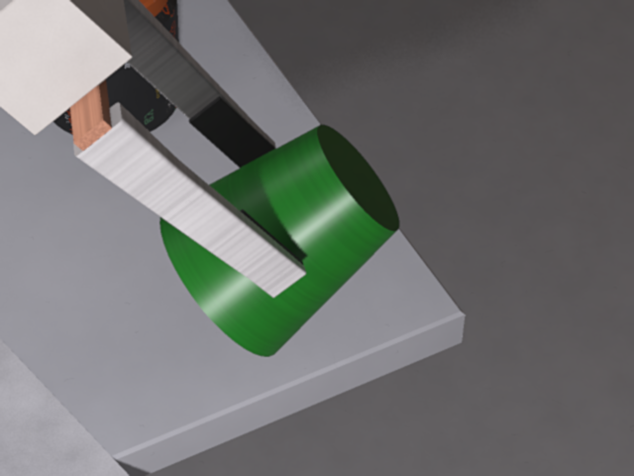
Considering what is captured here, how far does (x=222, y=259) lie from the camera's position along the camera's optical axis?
799mm

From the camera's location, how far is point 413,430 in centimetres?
221.5

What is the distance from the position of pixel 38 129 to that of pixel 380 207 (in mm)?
164

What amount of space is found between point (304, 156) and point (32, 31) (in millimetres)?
146

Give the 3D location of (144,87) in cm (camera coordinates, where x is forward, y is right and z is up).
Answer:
(118.9, -10.4, 9.0)

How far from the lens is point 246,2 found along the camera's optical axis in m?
2.684

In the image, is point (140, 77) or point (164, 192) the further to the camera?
point (140, 77)

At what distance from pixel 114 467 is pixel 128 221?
0.584ft

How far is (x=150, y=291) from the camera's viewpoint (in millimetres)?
1143

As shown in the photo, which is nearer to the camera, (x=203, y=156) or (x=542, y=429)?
(x=203, y=156)

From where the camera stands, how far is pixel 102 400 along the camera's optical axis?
1.090 metres

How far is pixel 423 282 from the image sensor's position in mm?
1152

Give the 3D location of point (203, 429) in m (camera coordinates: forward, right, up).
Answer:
(1.088, -0.063, -0.106)

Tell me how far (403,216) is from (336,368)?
1325mm

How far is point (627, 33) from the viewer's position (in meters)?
2.660

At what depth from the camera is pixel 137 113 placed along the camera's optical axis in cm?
120.2

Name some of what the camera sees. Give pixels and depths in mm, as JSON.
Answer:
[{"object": "cup", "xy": [303, 215], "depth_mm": 826}]

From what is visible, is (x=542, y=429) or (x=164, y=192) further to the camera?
(x=542, y=429)
